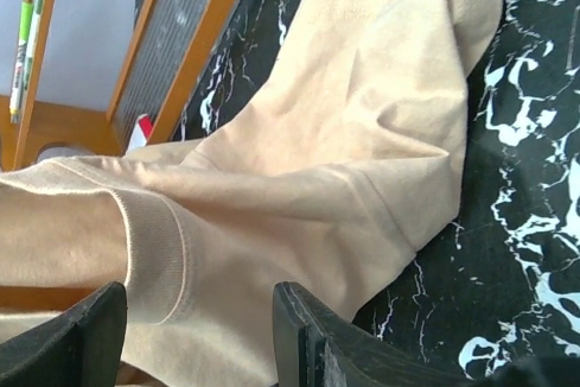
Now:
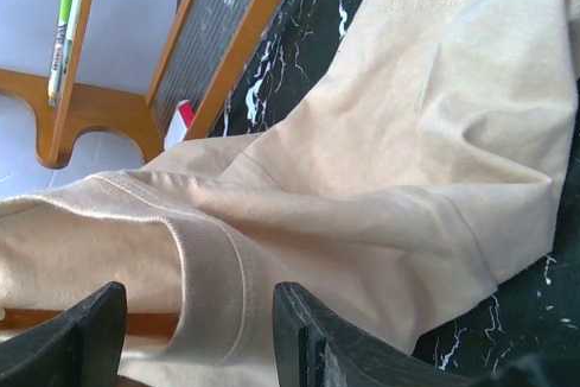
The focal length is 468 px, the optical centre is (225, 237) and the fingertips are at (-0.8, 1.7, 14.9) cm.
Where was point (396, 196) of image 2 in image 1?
[320, 172]
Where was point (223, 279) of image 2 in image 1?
[164, 241]
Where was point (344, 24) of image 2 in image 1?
[283, 36]
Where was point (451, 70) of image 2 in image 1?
[367, 69]
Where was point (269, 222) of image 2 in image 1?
[209, 199]
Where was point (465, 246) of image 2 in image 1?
[378, 212]
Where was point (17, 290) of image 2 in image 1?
out of view
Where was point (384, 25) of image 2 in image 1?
[314, 34]
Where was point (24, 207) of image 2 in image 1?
out of view
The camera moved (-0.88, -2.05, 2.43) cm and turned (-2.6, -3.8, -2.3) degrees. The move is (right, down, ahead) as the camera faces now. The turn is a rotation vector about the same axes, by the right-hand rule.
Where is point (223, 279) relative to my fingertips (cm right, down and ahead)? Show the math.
In image 1: (164, 241)
Lens distortion: small
With the camera's turn undone = (164, 241) rotated by (2.6, 3.8, 2.3) degrees = (196, 218)
Disparity in y = 218 - 279 = -61 px
Pixels from centre = 218 - 237 = -19 px
Depth = (focal length * move down - pixels from centre * move ahead) / disparity = (468 * (-2.05) - (-19) * 2.43) / (-61) = (-959.4 - (-46.17)) / (-61) = -913.23 / (-61) = 15.0 cm
Right of the camera = (x - centre x) * depth / focal length = (223 - 225) * 15.0 / 468 = -0.1 cm
Down from the camera = (y - centre y) * depth / focal length = (279 - 237) * 15.0 / 468 = 1.3 cm
From the fingertips = (right, down, depth) - fingertips = (-0.1, 1.3, 15.0) - (-0.8, 1.7, 14.9) = (0.7, -0.4, 0.1) cm
Would closing now pinch that exact spot? yes
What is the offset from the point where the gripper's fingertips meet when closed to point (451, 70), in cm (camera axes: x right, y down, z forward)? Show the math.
In image 1: (367, 69)
Lens distortion: small
With the camera's turn undone = (367, 69) rotated by (2.6, 3.8, 2.3) degrees = (412, 47)
Disparity in x = 412 - 451 = -39 px
Pixels from centre = 412 - 225 = 187 px
Depth = (focal length * move right - pixels from centre * move ahead) / disparity = (468 * (-0.88) - 187 * 2.43) / (-39) = (-411.84 - 454.41) / (-39) = -866.25 / (-39) = 22.2 cm
Right of the camera: about 10.9 cm
Down from the camera: about -8.0 cm
From the fingertips = (right, down, depth) - fingertips = (10.9, -8.0, 22.2) - (-0.8, 1.7, 14.9) = (11.7, -9.7, 7.3) cm
Would closing now pinch that exact spot? no
